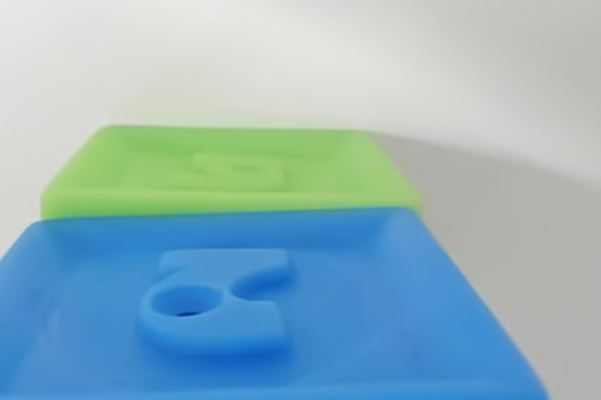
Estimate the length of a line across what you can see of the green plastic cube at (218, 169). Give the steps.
Actual size ≈ 5.4 cm
Edge pixels: (57, 173), (394, 166)
Apparent size = √((394 - 57)² + (173 - 166)²) = 337 px
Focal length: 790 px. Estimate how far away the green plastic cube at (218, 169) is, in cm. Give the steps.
Depth = focal length × actual size / apparent size = 790 × 5.4 / 337 = 12.7 cm
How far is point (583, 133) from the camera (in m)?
0.158
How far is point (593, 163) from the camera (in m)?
0.160
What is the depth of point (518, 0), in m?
0.151
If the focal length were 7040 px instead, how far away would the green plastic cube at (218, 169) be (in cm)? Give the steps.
Depth = focal length × actual size / apparent size = 7040 × 5.4 / 337 = 112.8 cm
